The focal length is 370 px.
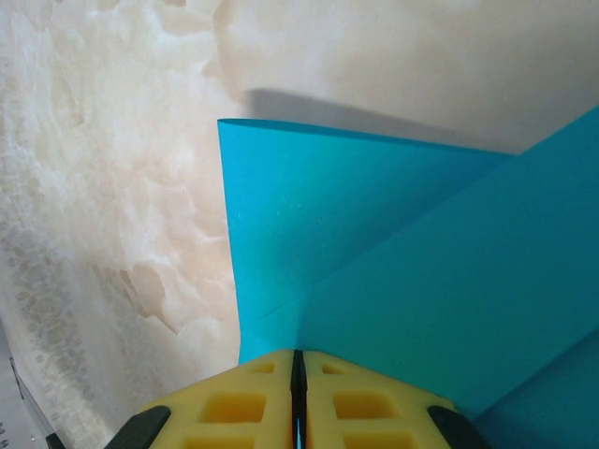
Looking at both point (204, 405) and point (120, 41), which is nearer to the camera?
point (204, 405)

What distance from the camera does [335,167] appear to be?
6.8 cm

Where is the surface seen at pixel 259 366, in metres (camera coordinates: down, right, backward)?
(0.030, -0.009, -0.080)

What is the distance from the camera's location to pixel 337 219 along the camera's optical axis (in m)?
0.071

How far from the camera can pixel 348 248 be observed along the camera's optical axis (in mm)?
72

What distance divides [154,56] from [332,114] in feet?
0.216

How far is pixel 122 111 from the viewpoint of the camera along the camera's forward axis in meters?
0.127

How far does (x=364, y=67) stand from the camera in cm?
6.4

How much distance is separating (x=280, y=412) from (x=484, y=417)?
0.113 ft

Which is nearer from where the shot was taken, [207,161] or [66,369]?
[207,161]

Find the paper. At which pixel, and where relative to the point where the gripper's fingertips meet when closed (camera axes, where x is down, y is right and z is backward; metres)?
[421, 282], offset (-0.026, 0.020, 0.031)

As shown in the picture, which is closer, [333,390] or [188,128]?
[333,390]

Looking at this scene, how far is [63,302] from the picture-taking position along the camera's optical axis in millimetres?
256

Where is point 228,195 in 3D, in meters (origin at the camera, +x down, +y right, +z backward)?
(-0.008, -0.018, -0.091)

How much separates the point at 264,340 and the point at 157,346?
3.20 inches

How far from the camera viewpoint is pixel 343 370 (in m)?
0.077

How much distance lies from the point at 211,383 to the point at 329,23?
0.072m

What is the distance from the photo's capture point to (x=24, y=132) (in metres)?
0.214
